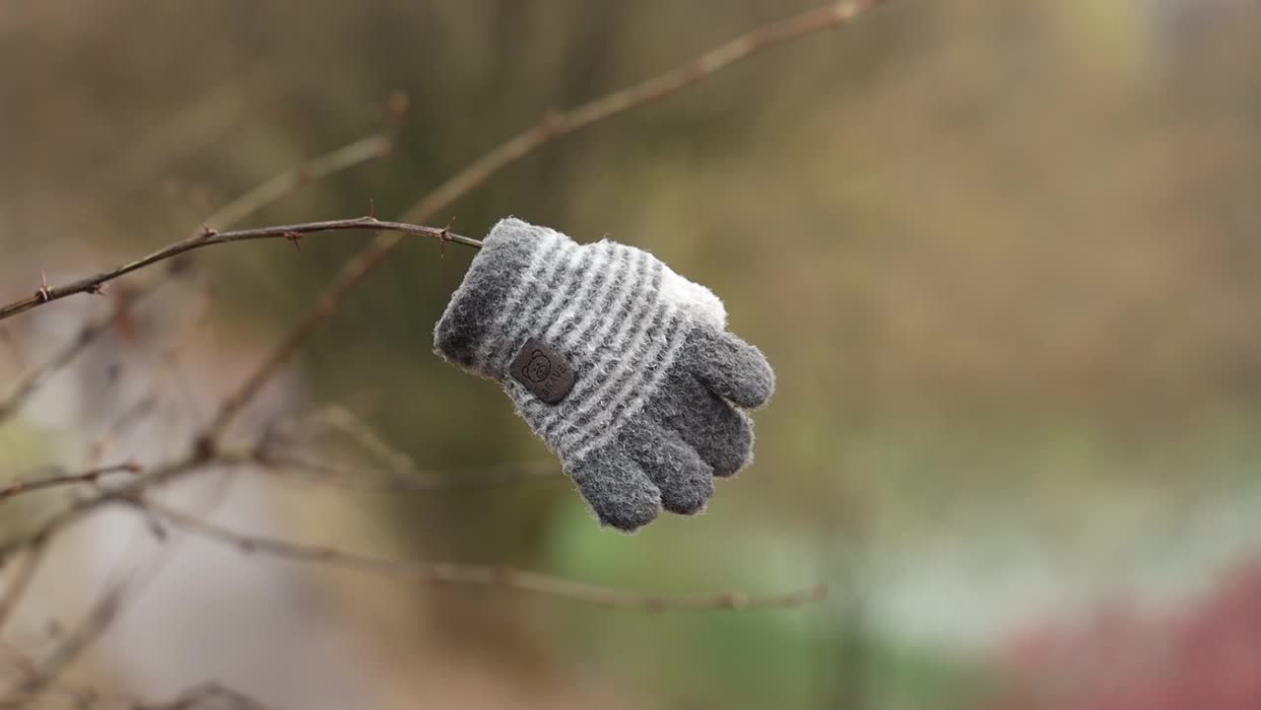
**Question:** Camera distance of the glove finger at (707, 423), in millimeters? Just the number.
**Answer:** 431

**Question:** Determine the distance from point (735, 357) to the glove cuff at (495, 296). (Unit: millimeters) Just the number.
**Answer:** 95

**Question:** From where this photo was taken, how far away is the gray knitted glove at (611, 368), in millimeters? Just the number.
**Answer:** 420

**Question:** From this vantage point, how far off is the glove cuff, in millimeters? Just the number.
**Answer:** 416

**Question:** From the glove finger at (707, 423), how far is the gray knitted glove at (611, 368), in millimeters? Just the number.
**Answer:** 46

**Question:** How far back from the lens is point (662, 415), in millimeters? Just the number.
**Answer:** 425

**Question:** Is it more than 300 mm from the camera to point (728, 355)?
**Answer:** yes

